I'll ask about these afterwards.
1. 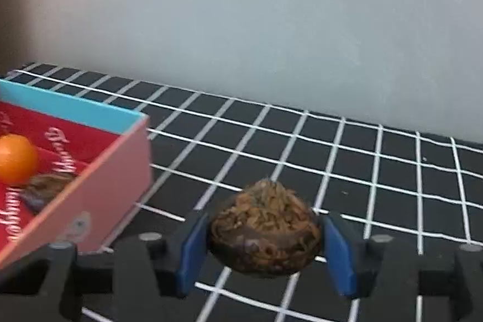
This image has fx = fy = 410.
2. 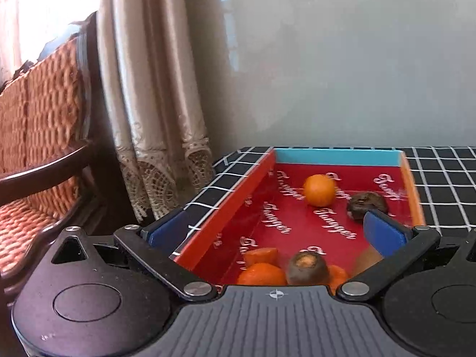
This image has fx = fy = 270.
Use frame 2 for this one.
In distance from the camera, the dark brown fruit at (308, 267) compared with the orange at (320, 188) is closer.
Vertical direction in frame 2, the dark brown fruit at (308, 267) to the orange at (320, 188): up.
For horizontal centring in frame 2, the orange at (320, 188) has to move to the left.
